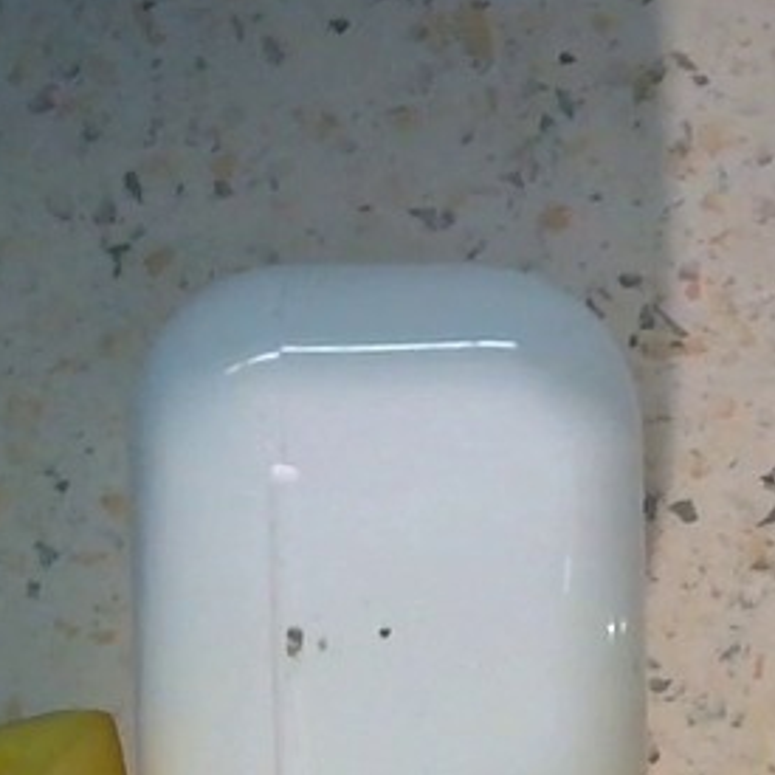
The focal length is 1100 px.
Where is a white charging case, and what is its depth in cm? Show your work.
Pixel: (390, 457)
Endpoints: (136, 611), (641, 611)
Apparent span = 641 - 136 = 505 px
True span ~ 4.2 cm
Depth = focal length * true span / apparent span = 1100 * 4.2 / 505 = 9.1 cm
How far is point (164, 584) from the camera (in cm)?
8.9
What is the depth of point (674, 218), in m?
0.108
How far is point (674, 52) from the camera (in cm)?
10.8
